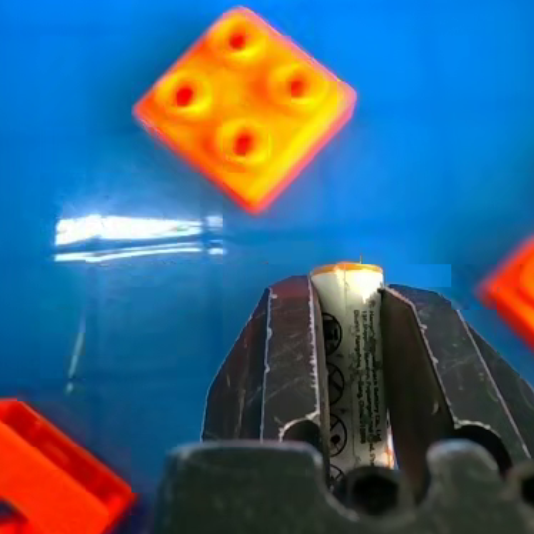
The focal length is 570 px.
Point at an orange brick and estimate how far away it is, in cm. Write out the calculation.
Pixel: (246, 104)
Opposite edges: (196, 167), (295, 45)
Size in pixels = sqrt((295 - 196)**2 + (167 - 45)**2) = 157 px
Actual size ~ 3.2 cm
Distance = focal length * actual size / size in pixels = 570 * 3.2 / 157 = 11.6 cm
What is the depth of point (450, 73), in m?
0.128
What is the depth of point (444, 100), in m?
0.127
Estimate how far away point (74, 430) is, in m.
0.109
